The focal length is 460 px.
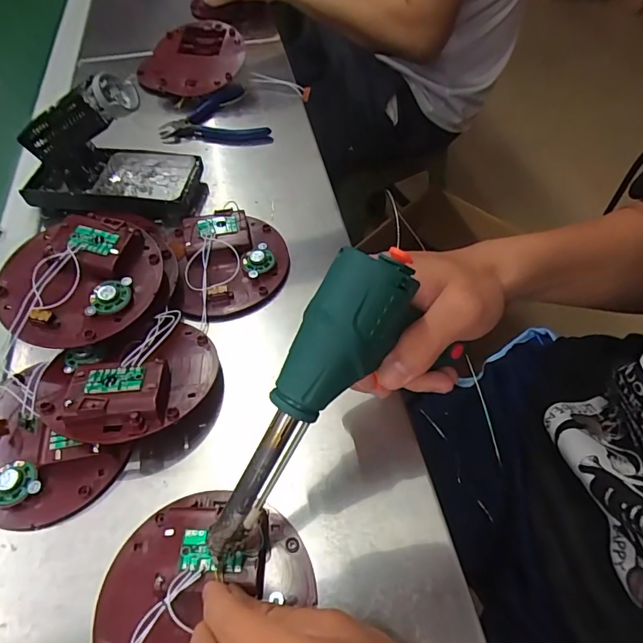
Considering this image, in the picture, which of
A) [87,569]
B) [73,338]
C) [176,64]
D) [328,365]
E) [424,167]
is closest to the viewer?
[328,365]

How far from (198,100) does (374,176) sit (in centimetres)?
47.2

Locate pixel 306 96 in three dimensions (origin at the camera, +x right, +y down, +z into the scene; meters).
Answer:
(-0.020, -0.296, 0.598)

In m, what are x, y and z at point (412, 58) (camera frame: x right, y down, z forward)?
(0.157, -0.453, 0.785)

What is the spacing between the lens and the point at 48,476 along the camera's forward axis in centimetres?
30.7

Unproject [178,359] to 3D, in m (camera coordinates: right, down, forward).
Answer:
(-0.110, 0.029, 0.349)

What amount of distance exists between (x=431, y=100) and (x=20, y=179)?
0.705 m

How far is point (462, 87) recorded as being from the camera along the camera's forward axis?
2.803ft

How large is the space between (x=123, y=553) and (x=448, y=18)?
0.818m

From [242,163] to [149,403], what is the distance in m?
0.323

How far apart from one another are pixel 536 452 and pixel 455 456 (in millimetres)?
73

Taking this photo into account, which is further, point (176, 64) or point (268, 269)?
point (176, 64)

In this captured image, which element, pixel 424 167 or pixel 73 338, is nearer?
pixel 73 338

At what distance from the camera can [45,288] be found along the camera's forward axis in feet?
1.131

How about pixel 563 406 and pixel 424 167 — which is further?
pixel 424 167

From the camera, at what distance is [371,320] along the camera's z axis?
21.1 centimetres

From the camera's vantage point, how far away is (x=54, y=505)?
0.293 meters

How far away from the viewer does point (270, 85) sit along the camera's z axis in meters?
0.618

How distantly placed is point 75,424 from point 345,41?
76.0 centimetres

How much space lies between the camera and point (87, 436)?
28.7 cm

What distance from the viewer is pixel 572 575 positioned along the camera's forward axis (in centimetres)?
36.7

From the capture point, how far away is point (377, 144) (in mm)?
879

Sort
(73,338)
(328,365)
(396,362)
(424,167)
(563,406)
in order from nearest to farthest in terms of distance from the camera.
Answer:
(328,365), (396,362), (73,338), (563,406), (424,167)
